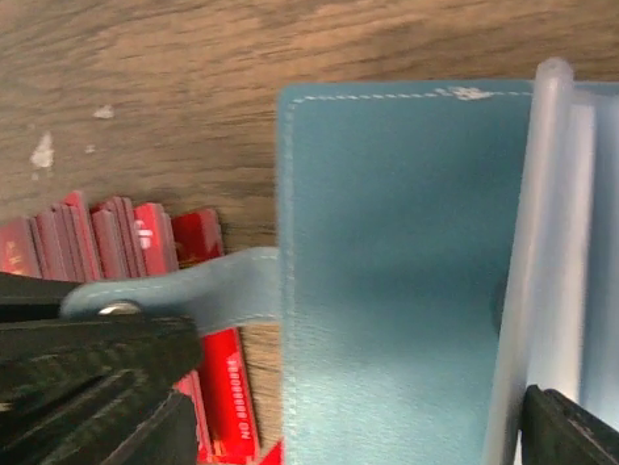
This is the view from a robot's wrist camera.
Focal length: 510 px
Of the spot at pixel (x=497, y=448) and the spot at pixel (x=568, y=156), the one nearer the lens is the spot at pixel (x=497, y=448).
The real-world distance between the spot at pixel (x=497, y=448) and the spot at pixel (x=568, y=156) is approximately seven centimetres.
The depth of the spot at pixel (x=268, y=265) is thirteen centimetres.
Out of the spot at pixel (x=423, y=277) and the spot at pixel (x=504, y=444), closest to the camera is the spot at pixel (x=504, y=444).
